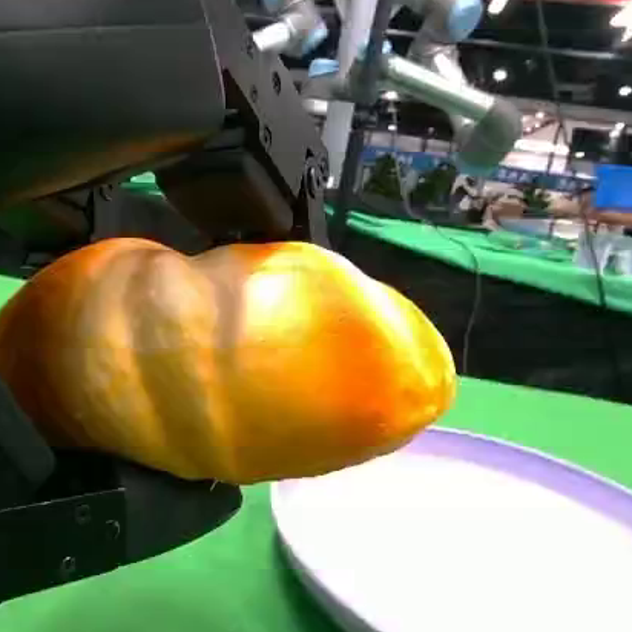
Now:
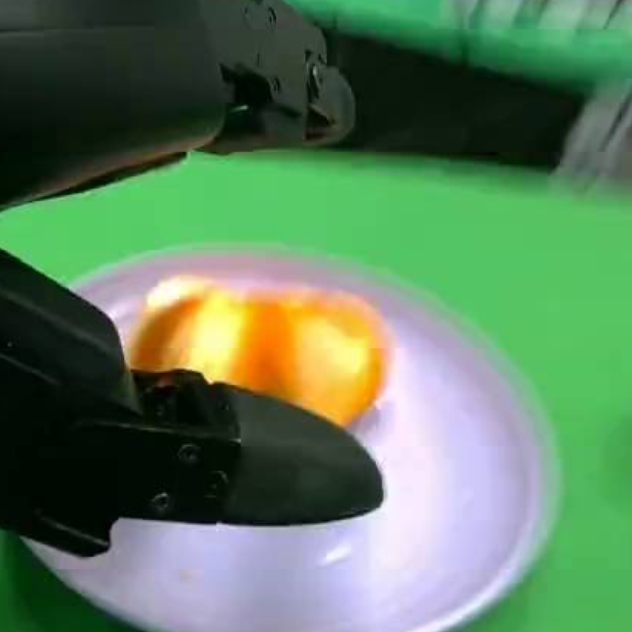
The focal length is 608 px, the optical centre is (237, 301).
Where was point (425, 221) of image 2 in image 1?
[599, 430]
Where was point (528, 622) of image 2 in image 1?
out of view
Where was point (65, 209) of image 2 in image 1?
hidden
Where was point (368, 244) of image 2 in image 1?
[548, 442]
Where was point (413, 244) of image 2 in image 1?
[593, 447]
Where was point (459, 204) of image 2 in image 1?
[629, 420]
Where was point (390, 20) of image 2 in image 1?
[526, 265]
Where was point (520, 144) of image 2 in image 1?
out of view
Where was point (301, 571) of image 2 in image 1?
out of view
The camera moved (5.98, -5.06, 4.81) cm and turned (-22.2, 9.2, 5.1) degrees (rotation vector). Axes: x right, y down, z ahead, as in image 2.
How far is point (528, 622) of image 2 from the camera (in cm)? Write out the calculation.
Same point in image 1: out of view, so can't triangulate
Estimated depth ≈ 18.2 cm
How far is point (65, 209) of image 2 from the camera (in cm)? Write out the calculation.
Same point in image 1: hidden, so can't triangulate
Estimated depth ≈ 40.1 cm
